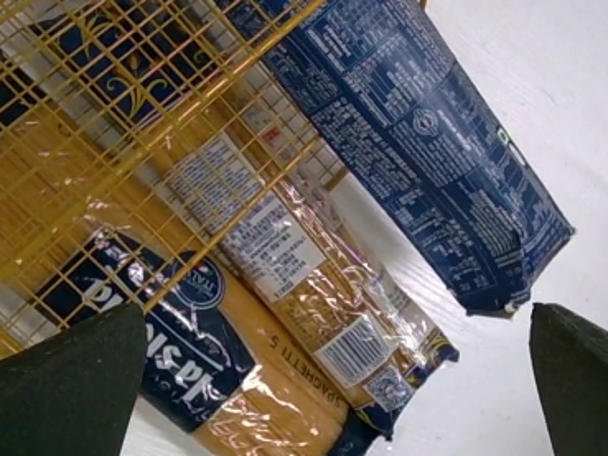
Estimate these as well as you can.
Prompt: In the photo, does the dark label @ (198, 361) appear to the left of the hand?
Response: Yes.

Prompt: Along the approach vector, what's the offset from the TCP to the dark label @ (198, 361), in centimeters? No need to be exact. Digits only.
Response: 8

